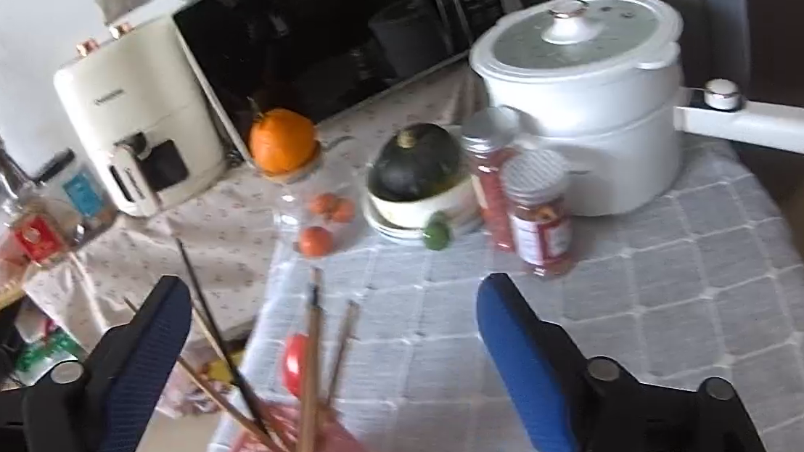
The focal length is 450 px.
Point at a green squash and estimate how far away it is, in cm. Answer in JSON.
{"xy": [419, 164], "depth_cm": 49.2}
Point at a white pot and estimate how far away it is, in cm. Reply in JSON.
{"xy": [588, 69], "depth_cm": 32.7}
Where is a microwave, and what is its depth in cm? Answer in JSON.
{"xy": [351, 10], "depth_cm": 58.4}
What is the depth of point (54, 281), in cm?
69.0
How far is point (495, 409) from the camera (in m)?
0.305
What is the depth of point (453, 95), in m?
0.693
